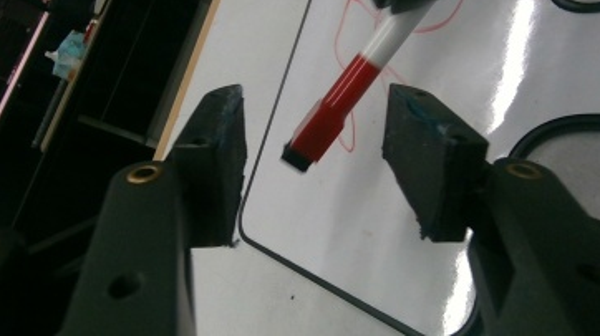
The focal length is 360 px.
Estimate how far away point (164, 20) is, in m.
1.616
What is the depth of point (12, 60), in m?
1.480
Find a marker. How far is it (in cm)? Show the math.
Position in the image: (319, 128)
Opposite edges: (293, 164), (407, 12)
Apparent size = sqrt((407 - 293)^2 + (164 - 12)^2) = 190 px
True size: about 6.2 cm
Distance from the camera = focal length * true size / apparent size = 360 * 6.2 / 190 = 11.7 cm
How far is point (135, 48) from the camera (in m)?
1.549
